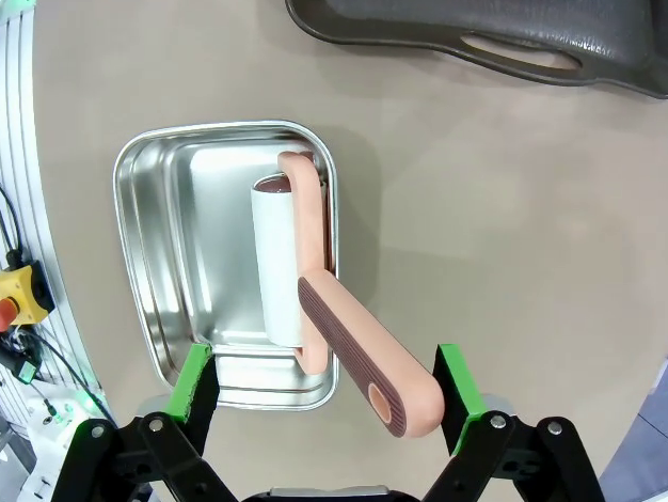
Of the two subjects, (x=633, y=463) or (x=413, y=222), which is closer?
(x=413, y=222)

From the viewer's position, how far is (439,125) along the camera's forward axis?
0.231m

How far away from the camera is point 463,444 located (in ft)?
0.279

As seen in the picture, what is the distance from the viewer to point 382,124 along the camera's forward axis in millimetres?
233

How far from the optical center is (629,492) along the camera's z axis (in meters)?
1.619

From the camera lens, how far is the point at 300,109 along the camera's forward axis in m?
0.232

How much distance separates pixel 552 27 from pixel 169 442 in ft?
0.970

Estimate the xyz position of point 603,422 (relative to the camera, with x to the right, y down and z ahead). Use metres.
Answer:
(0.297, 0.187, 0.322)

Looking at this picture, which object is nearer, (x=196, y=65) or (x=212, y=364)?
(x=212, y=364)

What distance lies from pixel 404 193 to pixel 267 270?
0.334 feet

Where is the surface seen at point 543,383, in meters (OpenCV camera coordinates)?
(0.191, 0.120, 0.302)

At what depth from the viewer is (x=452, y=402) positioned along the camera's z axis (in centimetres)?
11.6

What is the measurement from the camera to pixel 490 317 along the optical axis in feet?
0.915

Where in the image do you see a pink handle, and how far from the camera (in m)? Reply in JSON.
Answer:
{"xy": [353, 347], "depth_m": 0.146}

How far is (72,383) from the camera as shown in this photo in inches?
20.79

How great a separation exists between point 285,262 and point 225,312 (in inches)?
3.95

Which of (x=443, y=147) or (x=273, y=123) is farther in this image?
(x=443, y=147)

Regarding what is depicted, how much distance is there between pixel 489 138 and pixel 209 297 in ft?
0.755
